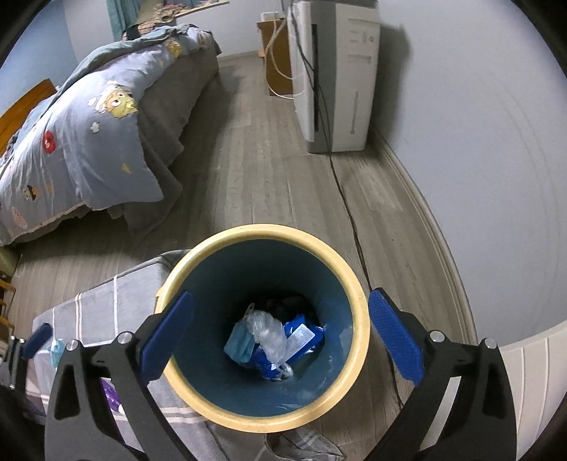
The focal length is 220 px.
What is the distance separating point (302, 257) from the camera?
0.299 meters

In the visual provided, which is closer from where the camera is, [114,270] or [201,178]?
[114,270]

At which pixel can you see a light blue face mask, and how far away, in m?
[239, 346], 0.368 m

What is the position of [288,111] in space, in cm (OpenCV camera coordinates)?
(4.3, -62.9, 100.9)

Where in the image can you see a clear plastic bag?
(268, 332)

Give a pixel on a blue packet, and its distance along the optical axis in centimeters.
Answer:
[301,337], 36.7 centimeters

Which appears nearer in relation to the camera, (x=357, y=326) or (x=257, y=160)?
(x=357, y=326)

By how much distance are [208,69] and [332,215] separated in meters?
1.442

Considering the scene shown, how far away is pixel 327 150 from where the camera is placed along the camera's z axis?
2.539 ft

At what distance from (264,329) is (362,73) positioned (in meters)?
0.745

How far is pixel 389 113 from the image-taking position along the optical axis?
605 mm

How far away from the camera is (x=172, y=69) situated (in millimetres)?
649

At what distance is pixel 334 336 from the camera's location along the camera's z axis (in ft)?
1.050

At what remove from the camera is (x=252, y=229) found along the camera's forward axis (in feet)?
0.957

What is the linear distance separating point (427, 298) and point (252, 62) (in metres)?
2.513

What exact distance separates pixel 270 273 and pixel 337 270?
0.143 m

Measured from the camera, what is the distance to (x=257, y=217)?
0.640 meters

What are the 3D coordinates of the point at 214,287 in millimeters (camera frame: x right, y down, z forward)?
(-107, 90, 337)

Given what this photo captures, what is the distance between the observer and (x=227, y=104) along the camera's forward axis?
1.142m

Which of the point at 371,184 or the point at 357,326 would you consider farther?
the point at 371,184
